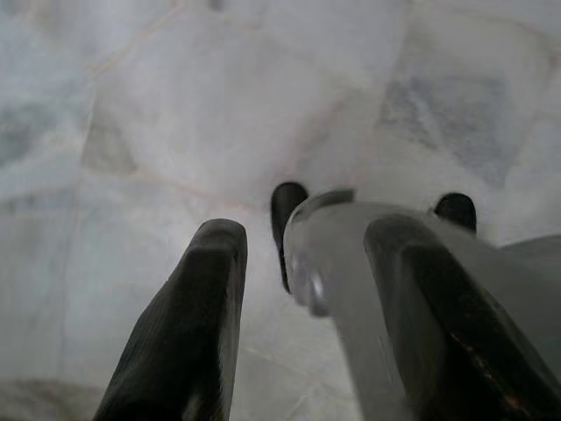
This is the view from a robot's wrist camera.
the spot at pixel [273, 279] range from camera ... 25 in.
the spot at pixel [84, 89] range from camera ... 24 in.
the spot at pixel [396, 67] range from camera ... 22 in.
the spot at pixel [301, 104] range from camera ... 23 in.
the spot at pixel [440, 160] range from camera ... 23 in.
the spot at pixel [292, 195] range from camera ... 23 in.
